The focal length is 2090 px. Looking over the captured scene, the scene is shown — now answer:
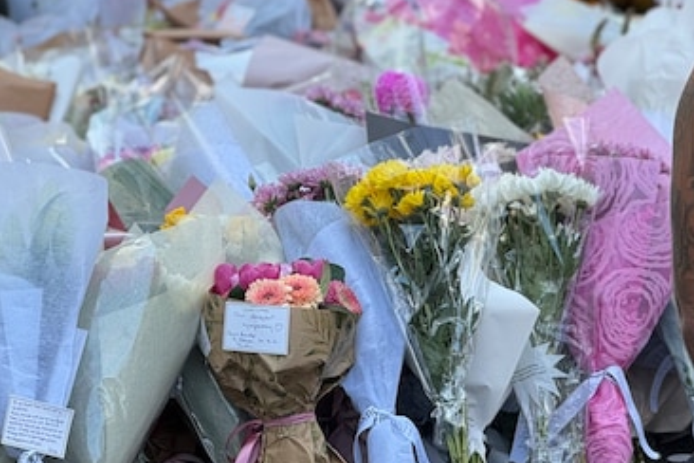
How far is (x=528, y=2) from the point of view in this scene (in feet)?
19.7

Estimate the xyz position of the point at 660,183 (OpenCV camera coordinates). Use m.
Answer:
(0.59, -0.09, 3.89)

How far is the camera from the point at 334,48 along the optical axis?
5.94m

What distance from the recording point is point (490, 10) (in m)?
5.71

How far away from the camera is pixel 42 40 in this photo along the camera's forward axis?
632 cm

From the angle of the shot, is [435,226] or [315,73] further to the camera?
[315,73]

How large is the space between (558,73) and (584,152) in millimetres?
724

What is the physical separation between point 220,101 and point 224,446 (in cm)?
100

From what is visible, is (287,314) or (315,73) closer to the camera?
(287,314)

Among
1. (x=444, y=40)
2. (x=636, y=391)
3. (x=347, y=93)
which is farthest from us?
(x=444, y=40)

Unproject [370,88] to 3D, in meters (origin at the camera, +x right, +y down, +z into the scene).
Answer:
(0.05, -0.32, 4.69)

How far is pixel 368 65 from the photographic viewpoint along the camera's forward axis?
17.9 feet

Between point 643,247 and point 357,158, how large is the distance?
1.84 ft

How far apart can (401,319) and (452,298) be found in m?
0.10

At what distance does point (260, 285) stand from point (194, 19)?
3295mm

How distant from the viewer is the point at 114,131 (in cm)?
481

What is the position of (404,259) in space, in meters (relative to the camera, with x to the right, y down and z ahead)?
(0.10, 0.05, 3.50)

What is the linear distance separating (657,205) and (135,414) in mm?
1070

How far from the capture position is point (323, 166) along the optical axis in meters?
3.85

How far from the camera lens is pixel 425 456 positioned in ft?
11.8

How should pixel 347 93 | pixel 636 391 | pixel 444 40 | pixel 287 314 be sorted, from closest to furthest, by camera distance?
pixel 287 314 < pixel 636 391 < pixel 347 93 < pixel 444 40

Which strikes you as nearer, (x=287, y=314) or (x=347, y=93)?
(x=287, y=314)

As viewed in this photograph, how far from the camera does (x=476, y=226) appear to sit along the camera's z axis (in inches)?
139
